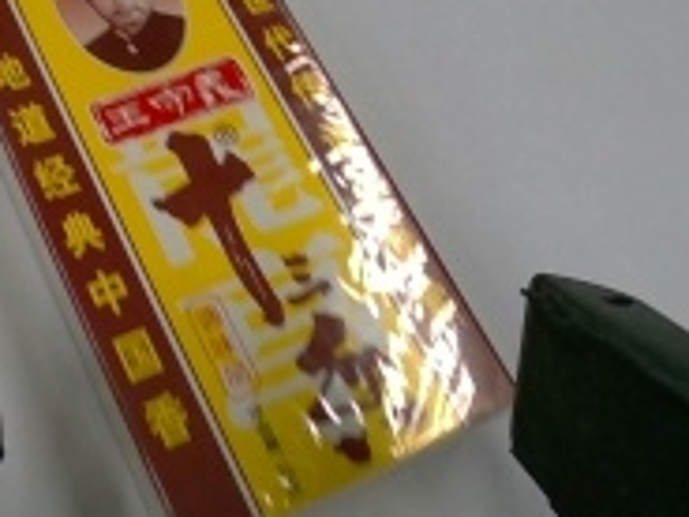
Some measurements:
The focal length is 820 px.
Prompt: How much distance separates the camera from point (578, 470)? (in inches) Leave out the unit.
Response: 3.5

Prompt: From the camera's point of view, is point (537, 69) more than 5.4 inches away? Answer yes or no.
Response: Yes

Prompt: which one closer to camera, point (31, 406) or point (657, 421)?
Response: point (657, 421)

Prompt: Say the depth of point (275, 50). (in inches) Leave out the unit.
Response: 5.8

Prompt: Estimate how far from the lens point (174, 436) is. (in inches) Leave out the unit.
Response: 4.7

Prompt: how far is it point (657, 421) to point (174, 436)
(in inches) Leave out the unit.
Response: 2.7

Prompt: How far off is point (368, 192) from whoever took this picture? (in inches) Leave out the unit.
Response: 5.6

